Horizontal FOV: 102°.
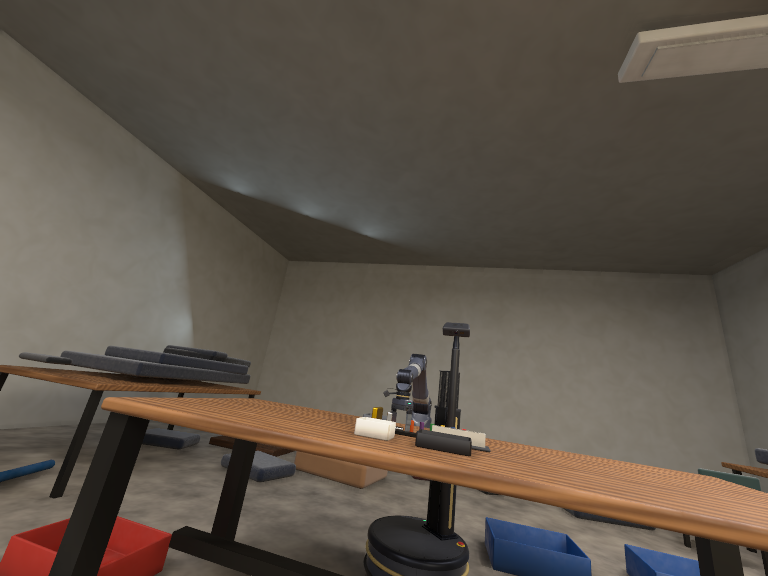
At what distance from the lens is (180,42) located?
3293 mm

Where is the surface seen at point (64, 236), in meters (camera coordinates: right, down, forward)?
(-4.164, -0.671, 4.055)

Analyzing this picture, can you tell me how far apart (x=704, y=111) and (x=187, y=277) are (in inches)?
302.45

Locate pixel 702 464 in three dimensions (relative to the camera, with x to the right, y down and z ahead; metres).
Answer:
(5.693, 3.155, 5.560)

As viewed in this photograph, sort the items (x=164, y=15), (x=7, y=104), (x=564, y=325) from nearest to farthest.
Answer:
1. (x=164, y=15)
2. (x=7, y=104)
3. (x=564, y=325)

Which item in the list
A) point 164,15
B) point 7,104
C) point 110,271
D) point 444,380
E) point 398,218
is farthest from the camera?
point 398,218

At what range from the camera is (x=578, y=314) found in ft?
22.453

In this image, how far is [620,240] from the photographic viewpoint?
18.798 ft

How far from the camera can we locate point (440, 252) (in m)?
7.226

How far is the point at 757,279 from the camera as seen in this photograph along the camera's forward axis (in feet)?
17.941

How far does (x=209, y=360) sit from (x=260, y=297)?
446.3 centimetres

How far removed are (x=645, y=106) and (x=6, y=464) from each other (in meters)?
6.876

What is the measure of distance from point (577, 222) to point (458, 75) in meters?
3.525

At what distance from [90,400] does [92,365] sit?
0.753 meters

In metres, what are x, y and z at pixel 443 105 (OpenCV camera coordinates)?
(0.685, -2.100, 3.579)

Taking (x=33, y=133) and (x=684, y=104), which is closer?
(x=684, y=104)

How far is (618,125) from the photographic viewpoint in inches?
138.50

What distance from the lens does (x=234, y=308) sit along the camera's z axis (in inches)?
278.98

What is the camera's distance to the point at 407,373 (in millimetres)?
1483

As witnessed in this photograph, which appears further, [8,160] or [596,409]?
[596,409]

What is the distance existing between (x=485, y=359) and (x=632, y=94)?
17.162 ft

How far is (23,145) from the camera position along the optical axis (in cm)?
364.3
